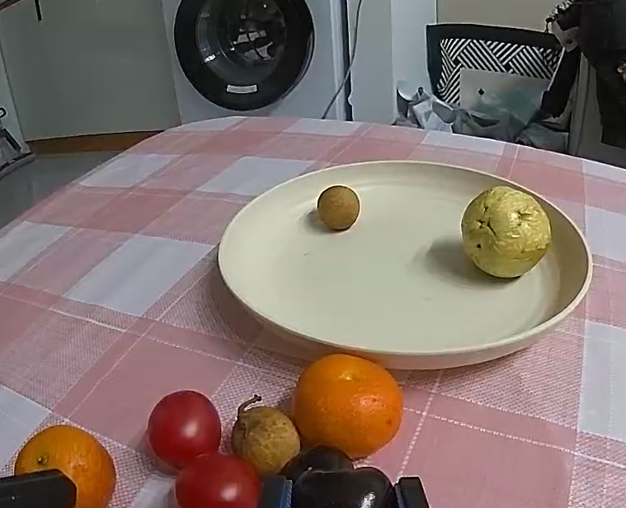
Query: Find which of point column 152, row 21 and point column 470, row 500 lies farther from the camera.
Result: Point column 152, row 21
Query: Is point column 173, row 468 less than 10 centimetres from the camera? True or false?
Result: False
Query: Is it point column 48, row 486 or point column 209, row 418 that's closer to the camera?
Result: Point column 48, row 486
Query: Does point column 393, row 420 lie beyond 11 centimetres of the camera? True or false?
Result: True
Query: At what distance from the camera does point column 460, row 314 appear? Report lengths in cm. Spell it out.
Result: Twenty-four centimetres
